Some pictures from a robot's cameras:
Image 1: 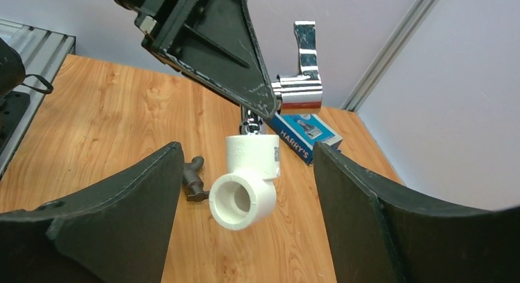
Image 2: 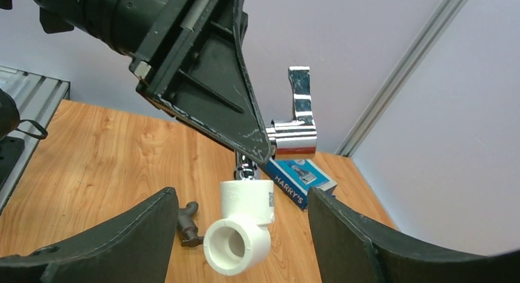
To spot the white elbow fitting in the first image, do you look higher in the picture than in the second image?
yes

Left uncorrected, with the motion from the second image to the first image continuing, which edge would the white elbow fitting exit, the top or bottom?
top

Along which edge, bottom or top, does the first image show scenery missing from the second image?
bottom

